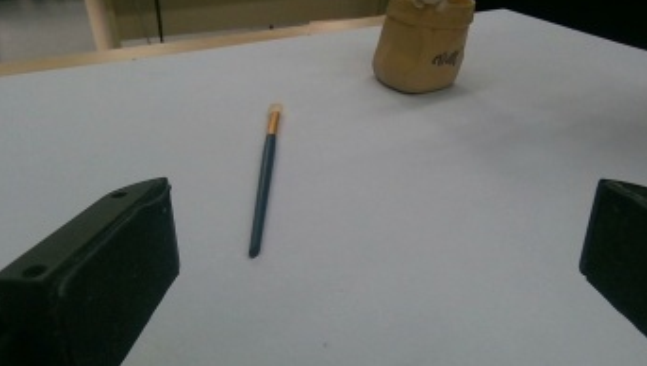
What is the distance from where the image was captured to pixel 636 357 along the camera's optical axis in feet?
0.56

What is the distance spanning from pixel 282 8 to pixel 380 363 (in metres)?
1.74

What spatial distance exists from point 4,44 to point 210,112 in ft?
8.92

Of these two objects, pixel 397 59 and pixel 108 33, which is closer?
pixel 397 59

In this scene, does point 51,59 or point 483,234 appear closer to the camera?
point 483,234

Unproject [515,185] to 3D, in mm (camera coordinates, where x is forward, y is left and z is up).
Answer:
(265, -127, -2)

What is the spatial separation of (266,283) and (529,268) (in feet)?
0.44

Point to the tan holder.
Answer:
(423, 38)

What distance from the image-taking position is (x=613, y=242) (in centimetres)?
7.9

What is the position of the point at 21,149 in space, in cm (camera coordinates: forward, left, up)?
(26.1, 18.9, 2.1)

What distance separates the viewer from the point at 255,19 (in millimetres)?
1663

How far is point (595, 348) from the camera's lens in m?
0.17

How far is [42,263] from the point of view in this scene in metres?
0.06

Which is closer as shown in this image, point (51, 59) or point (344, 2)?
point (51, 59)

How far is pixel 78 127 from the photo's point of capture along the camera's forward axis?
0.946ft

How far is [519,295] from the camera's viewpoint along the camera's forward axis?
0.632 ft

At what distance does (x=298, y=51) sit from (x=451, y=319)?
344 millimetres

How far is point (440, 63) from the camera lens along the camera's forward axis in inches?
14.04
